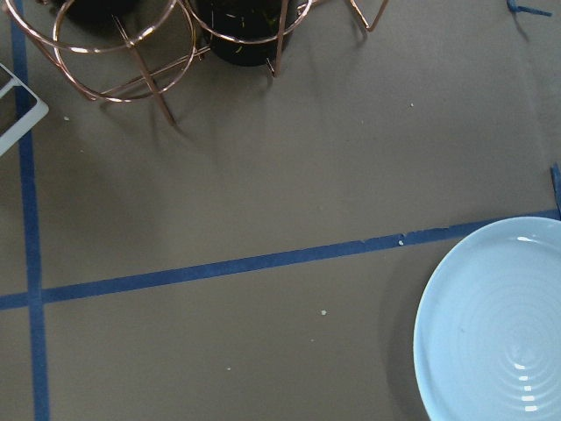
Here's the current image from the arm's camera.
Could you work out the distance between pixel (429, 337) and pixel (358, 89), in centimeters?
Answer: 19.6
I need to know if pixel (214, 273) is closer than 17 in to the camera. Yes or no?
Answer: Yes.
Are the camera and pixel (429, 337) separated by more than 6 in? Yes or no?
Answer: Yes.
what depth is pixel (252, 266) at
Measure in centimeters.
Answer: 29.5
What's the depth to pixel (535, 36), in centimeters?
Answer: 34.4
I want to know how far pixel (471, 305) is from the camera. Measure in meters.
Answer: 0.304
